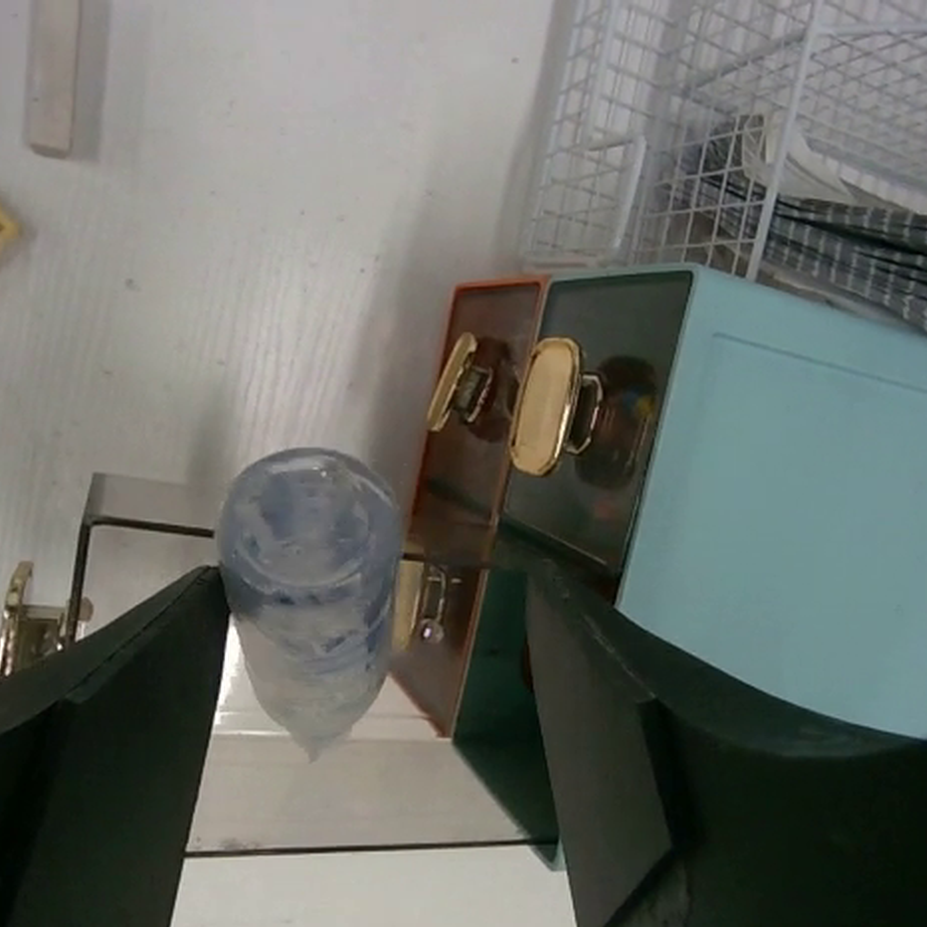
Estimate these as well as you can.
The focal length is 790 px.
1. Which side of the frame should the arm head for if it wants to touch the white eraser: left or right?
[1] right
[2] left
2
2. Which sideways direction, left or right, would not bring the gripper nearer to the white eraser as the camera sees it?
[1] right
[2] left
1
